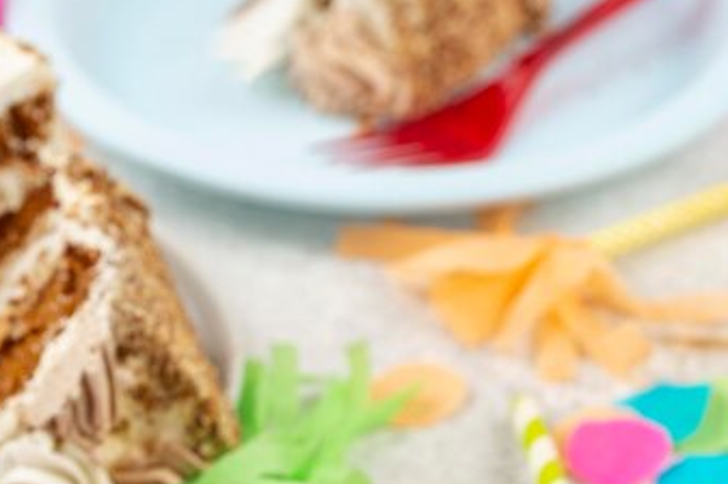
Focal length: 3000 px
### depth from camera for the blue confetti at (672, 407)
[m]
about 0.722 metres

### Not the pixel distance, the real one: how far is the blue confetti at (672, 407) from the pink confetti at (616, 452) in m?
about 0.024 metres

